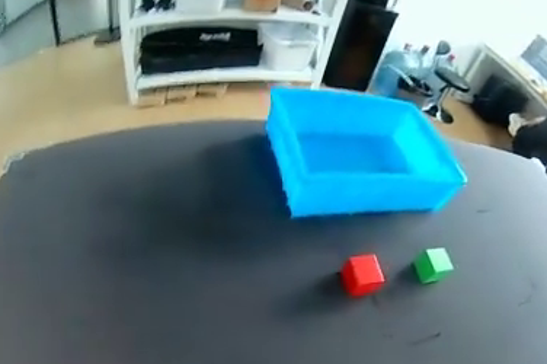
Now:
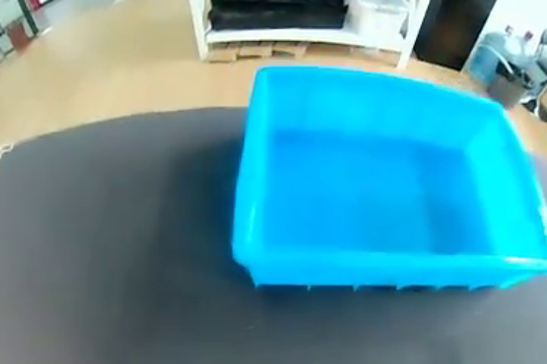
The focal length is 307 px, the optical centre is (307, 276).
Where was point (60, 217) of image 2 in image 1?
[104, 198]
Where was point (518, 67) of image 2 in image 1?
[418, 79]
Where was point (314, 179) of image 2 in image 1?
[307, 158]
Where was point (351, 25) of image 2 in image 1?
[266, 62]
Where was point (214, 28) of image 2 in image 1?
[144, 73]
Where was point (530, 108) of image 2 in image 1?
[432, 113]
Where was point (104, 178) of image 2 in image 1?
[142, 167]
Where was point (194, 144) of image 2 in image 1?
[214, 143]
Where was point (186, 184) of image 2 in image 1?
[218, 166]
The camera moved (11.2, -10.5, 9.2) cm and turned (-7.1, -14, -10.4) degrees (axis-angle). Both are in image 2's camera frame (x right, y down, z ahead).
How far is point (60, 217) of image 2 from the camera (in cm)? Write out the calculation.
Match in image 1: (104, 198)
Lens distortion: too large to triangulate
Estimated depth ≈ 23.0 cm
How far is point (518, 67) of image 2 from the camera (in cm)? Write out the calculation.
Match in image 1: (418, 79)
Lens distortion: too large to triangulate
Estimated depth ≈ 116.8 cm
